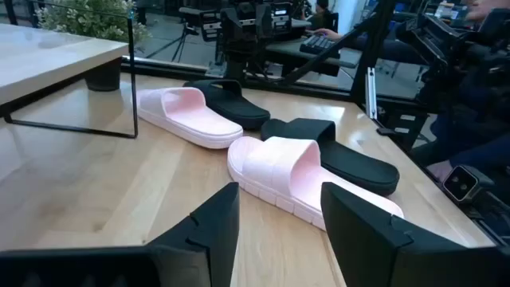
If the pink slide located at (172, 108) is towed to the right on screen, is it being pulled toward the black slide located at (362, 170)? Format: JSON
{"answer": "yes"}
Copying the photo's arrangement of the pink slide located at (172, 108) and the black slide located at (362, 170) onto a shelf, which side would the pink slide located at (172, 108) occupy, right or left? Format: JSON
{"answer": "left"}
